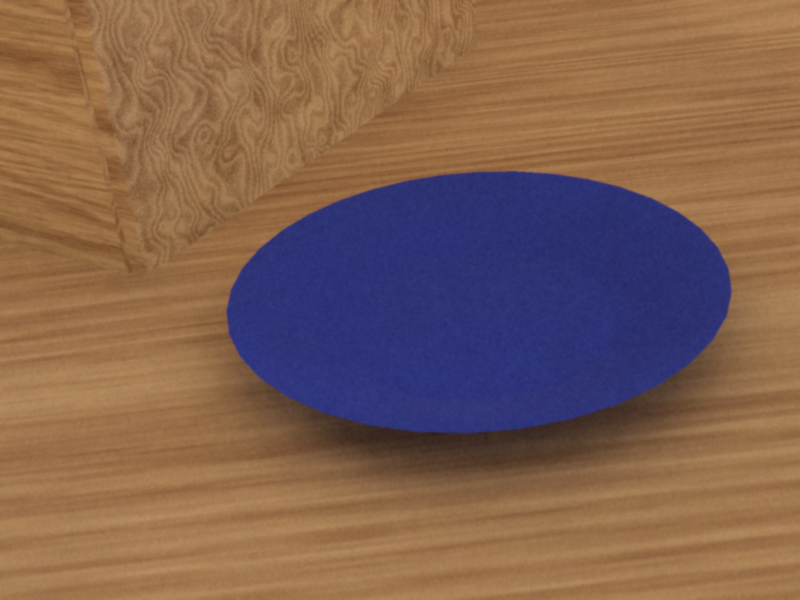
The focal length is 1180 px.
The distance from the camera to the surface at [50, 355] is 49.3cm.
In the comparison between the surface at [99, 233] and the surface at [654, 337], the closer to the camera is the surface at [654, 337].
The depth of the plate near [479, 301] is 49.1cm.
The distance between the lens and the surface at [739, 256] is 51.1cm.
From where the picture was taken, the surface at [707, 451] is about 40.2cm away.
